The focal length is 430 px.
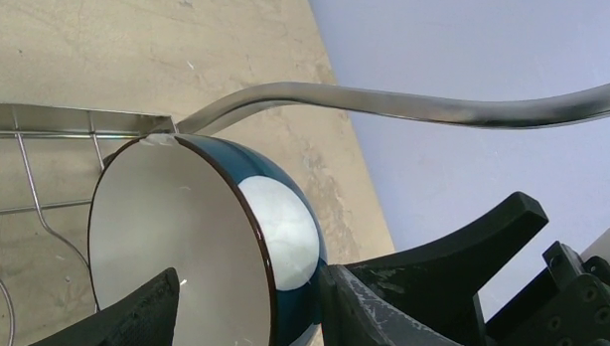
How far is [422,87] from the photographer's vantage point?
0.596 m

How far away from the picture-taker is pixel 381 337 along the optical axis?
0.085 m

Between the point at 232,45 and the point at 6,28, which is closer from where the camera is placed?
the point at 6,28

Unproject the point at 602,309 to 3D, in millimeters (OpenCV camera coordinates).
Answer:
(88, 41, 129)

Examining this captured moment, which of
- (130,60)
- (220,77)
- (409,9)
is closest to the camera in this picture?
(130,60)

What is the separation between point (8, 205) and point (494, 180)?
0.534 metres

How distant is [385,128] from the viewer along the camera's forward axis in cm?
62.8

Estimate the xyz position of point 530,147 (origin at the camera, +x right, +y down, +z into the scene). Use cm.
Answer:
(27.6, -3.0, 54.3)

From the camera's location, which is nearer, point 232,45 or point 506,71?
point 232,45

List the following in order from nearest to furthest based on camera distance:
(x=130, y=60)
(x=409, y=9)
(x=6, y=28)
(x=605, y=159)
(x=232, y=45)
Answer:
1. (x=6, y=28)
2. (x=130, y=60)
3. (x=232, y=45)
4. (x=605, y=159)
5. (x=409, y=9)

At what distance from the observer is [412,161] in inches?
24.22

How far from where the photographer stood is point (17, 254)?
0.711 ft

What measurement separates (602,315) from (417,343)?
82mm

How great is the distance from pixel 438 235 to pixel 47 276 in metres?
0.510

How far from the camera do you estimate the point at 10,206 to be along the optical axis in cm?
22.2

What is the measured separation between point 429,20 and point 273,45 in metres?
0.218

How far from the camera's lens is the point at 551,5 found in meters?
0.513

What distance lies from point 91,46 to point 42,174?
0.107 m

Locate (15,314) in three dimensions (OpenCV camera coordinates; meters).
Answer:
(-0.151, 0.073, 0.207)

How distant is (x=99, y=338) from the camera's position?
3.17 inches

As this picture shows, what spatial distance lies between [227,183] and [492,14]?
51.4cm

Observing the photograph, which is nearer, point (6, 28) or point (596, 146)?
point (6, 28)

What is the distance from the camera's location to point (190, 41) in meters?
0.388
